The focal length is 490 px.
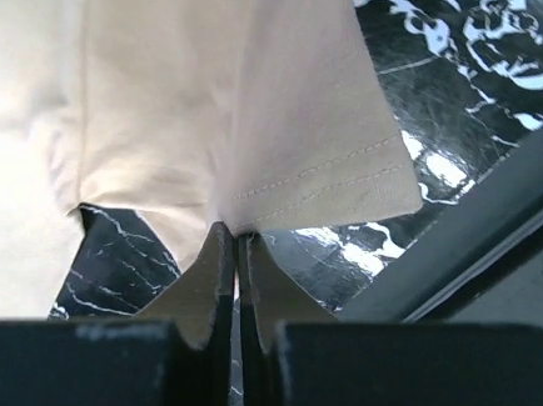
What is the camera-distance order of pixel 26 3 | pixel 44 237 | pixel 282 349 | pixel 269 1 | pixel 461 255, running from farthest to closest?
pixel 44 237, pixel 461 255, pixel 26 3, pixel 269 1, pixel 282 349

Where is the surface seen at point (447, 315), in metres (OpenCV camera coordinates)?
(0.089, 0.057, 0.259)

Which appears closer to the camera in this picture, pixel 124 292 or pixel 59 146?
pixel 59 146

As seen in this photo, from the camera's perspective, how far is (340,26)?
0.564 ft

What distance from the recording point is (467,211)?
0.729 feet

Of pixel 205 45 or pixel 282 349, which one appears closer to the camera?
pixel 282 349

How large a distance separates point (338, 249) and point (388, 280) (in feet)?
0.104

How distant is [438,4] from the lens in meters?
0.171

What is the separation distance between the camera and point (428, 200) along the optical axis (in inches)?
8.66

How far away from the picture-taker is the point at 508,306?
0.246 m

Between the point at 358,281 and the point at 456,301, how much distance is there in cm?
5.0

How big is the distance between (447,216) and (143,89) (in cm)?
14.8

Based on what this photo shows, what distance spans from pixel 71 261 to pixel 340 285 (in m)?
0.162

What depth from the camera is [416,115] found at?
0.648ft

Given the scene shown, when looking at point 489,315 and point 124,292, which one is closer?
point 489,315

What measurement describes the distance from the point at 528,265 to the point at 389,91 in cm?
10.6

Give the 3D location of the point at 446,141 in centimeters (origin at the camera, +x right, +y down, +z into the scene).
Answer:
(7.1, -2.5, 20.2)

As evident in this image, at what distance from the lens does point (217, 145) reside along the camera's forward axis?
22.3 cm

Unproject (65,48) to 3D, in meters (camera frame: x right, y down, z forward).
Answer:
(-0.092, -0.069, 0.209)

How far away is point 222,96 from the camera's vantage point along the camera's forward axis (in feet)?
0.683

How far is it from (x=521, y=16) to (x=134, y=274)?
0.232m

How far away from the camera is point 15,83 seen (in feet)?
0.737

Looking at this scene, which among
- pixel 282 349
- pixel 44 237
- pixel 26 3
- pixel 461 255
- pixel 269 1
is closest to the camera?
pixel 282 349
